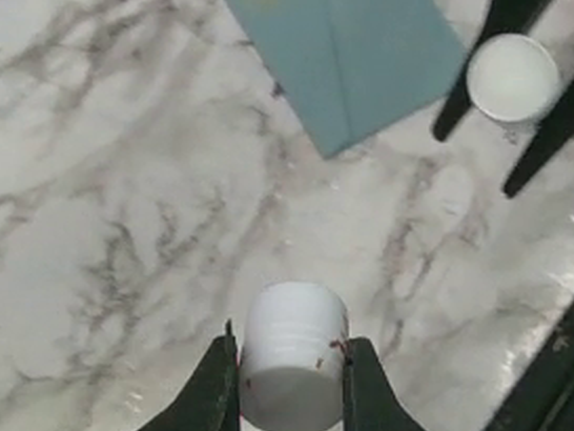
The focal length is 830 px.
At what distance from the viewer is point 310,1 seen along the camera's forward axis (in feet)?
1.648

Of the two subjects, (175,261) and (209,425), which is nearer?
(209,425)

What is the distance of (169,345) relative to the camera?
446 mm

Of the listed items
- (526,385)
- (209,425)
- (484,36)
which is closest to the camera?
(209,425)

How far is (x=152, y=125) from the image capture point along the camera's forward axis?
47.9cm

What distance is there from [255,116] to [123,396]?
0.173 metres

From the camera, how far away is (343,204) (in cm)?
47.1

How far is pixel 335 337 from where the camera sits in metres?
0.143

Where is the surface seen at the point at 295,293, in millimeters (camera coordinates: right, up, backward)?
(2, -14, -149)

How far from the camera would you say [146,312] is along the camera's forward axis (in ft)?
1.478

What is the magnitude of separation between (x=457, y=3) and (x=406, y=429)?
1.466 ft

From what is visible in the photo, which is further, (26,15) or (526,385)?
(26,15)

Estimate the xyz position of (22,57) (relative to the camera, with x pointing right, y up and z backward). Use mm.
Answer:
(-152, 90, -487)

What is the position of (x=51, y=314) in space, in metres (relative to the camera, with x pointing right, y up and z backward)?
(-0.126, -0.053, -0.448)

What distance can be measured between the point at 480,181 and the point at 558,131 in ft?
0.867

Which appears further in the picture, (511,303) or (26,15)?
(26,15)

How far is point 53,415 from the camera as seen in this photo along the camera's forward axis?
0.435 meters

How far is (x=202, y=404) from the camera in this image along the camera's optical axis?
0.110m

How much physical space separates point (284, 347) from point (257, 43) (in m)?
0.377

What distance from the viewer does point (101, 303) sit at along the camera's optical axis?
451 millimetres

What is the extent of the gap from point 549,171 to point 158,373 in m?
0.252

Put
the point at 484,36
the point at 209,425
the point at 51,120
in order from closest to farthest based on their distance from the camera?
the point at 209,425 < the point at 484,36 < the point at 51,120
